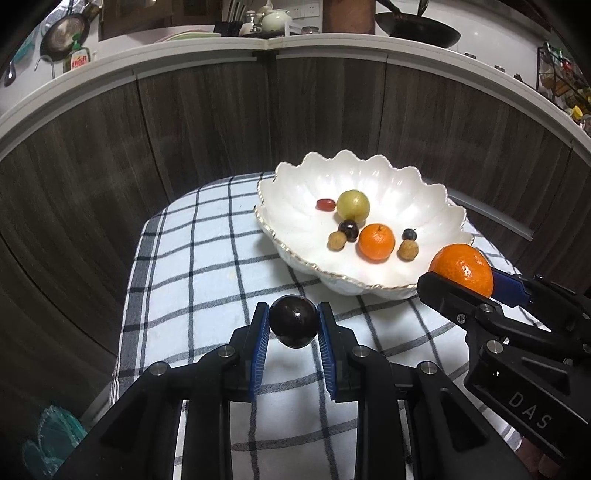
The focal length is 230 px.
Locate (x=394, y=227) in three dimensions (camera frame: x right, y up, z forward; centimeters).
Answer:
(15.2, 3.5, 31.3)

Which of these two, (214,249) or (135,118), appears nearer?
(214,249)

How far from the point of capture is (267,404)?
6.25 inches

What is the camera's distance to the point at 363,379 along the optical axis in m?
0.065

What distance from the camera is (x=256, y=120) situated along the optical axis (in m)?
0.647

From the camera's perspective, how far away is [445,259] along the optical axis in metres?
0.105

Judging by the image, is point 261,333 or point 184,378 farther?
point 261,333

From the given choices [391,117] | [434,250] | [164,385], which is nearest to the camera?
[164,385]

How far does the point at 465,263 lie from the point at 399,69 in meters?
0.574

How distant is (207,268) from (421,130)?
59.6 centimetres

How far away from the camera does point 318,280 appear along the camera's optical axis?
0.839 ft

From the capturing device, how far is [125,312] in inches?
8.21

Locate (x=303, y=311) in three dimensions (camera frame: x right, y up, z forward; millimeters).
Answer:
(5, -29, 106)

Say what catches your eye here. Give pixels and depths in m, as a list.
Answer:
- dark plum (294, 320): 0.104 m
- checked cloth (192, 266): 0.270 m

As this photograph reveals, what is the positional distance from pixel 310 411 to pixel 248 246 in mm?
213

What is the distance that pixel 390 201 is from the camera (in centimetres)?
34.7

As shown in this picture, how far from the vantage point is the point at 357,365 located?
7.1 centimetres

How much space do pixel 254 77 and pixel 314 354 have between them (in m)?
0.734
